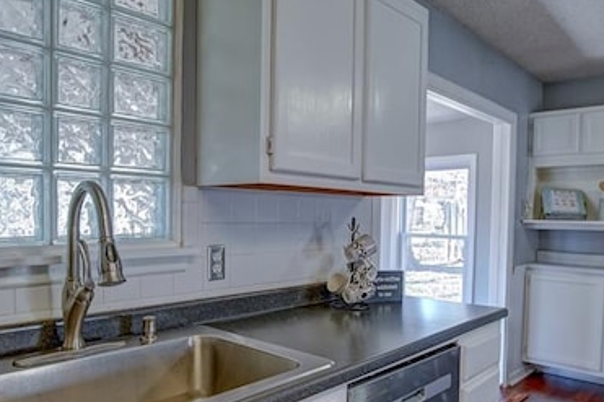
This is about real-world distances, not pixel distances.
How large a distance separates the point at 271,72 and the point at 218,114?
24cm

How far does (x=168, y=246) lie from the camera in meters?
1.61

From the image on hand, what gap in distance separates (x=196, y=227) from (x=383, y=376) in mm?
792

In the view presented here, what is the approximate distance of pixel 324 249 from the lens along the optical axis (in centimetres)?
217

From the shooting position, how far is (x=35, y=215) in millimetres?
1374

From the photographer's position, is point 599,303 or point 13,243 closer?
point 13,243

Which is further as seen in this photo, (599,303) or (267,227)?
(599,303)

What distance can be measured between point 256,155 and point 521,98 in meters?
3.04

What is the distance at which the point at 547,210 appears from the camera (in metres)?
3.85

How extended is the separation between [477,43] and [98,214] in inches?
109

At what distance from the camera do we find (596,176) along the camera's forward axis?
12.7 feet

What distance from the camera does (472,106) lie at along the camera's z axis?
123 inches

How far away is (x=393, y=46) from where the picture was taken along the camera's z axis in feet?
6.41

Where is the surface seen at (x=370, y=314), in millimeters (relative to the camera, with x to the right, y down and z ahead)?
(262, 437, 1867)

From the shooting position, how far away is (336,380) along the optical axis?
116 centimetres

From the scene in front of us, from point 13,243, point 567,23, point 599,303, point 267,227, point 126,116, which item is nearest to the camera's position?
point 13,243

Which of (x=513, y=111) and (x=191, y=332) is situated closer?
(x=191, y=332)

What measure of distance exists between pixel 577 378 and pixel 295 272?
2.98 m

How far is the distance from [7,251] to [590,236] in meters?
4.02

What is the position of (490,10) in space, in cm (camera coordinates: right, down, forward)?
(105, -104, 281)

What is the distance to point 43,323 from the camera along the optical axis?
1.30 meters

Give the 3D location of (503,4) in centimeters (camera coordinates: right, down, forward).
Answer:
(108, -105, 272)

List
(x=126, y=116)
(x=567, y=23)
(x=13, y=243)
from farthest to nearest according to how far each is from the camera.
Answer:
(x=567, y=23), (x=126, y=116), (x=13, y=243)
